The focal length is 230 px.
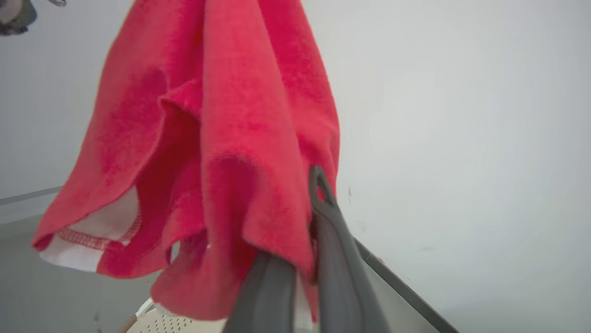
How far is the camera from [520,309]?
48.3 cm

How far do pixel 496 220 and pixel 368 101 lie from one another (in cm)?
37.8

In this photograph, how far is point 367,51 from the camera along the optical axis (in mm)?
494

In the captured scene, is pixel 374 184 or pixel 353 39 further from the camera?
pixel 374 184

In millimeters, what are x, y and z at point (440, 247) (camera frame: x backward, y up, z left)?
(-543, -153, -351)

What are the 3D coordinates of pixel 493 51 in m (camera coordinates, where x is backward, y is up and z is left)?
(-0.396, 0.240, -0.360)

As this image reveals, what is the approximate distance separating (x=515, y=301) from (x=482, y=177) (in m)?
0.297

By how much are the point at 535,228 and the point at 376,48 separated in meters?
0.504

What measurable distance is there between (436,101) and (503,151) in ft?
0.534

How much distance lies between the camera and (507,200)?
0.458 metres

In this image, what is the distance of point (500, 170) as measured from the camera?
1.476 feet

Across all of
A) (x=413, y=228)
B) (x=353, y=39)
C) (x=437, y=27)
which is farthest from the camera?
(x=413, y=228)

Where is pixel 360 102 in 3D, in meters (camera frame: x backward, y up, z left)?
(-0.530, 0.190, -0.152)

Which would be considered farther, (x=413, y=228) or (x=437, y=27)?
(x=413, y=228)

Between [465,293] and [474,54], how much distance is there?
526 millimetres

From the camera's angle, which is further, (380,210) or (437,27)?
(380,210)

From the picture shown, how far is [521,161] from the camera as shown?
0.431m

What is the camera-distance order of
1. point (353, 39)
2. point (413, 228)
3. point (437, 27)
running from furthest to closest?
point (413, 228), point (353, 39), point (437, 27)

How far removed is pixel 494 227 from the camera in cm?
47.9

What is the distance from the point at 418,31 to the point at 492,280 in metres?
0.566

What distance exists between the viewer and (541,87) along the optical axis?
0.383 m

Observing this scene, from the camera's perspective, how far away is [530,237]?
45.5 centimetres

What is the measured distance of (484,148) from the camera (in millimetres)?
450
